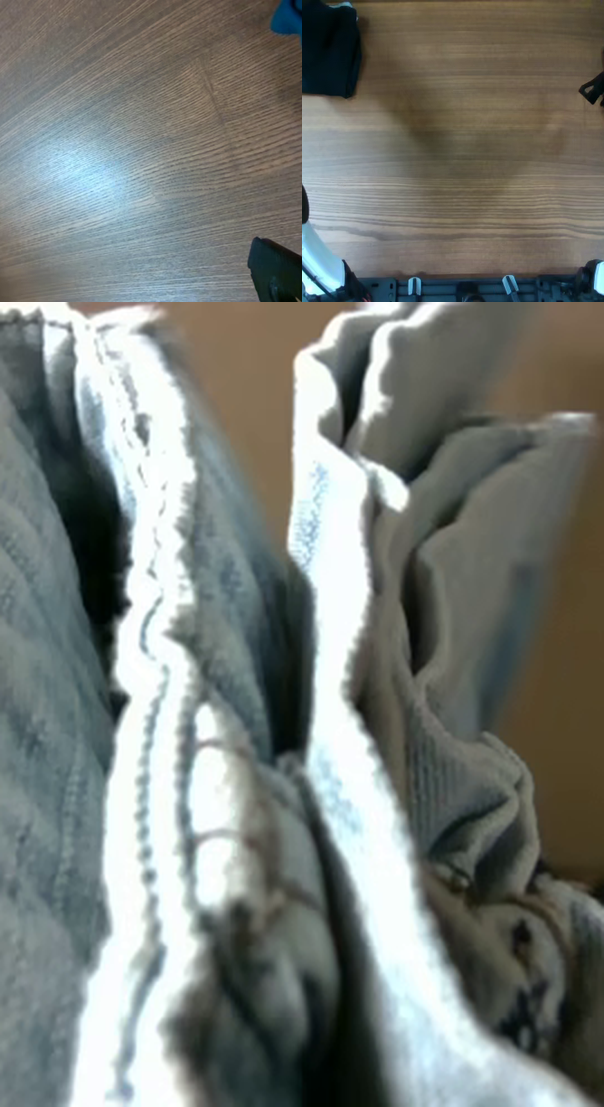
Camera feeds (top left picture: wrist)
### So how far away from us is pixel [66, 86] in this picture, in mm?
The depth is 274 mm.

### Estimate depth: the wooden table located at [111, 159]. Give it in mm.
259 mm, roughly.

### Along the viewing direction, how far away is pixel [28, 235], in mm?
I'd estimate 316 mm.

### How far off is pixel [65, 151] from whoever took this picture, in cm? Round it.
Approximately 28 cm.

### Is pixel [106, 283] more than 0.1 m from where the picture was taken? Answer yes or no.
yes

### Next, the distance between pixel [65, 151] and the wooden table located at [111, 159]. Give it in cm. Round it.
Straight line: 6 cm.

